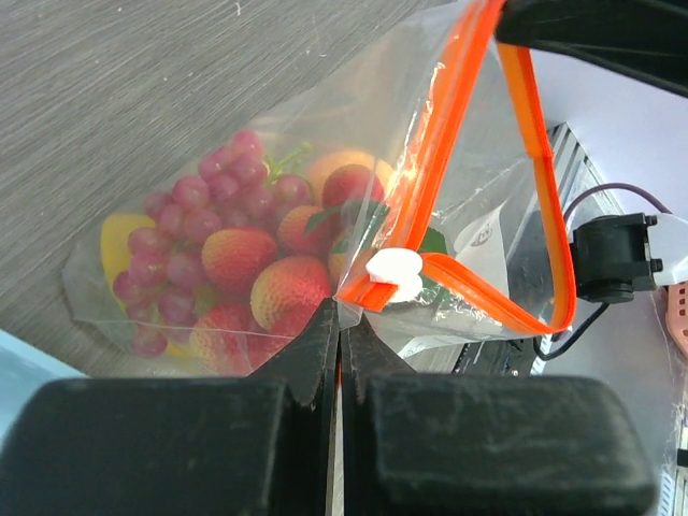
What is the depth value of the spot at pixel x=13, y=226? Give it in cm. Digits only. 25.3
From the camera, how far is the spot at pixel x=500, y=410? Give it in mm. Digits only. 33
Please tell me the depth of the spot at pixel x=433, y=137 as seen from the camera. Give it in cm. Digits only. 12.8
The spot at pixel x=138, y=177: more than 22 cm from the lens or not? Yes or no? yes
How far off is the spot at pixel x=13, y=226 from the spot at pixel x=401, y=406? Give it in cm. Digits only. 30.2
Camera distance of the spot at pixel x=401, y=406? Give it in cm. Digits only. 3.3
